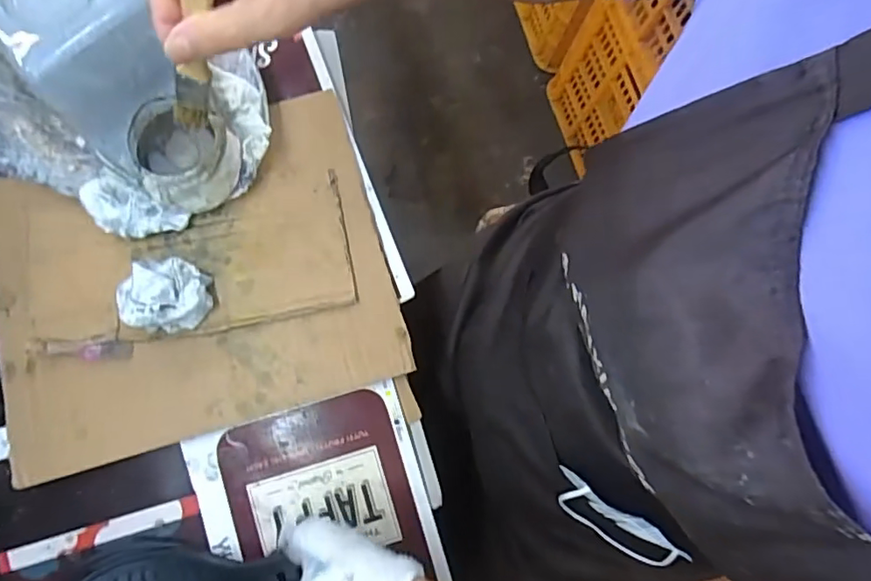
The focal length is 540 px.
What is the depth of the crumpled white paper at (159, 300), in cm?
41.3
